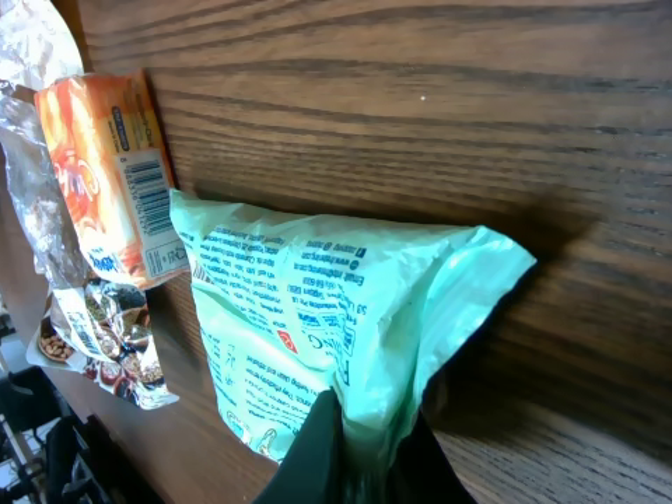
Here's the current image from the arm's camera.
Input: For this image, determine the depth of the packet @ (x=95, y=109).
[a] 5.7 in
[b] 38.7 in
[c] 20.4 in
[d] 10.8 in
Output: [a]
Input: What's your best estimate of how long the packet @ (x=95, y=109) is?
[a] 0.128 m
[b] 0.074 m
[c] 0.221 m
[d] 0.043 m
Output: [b]
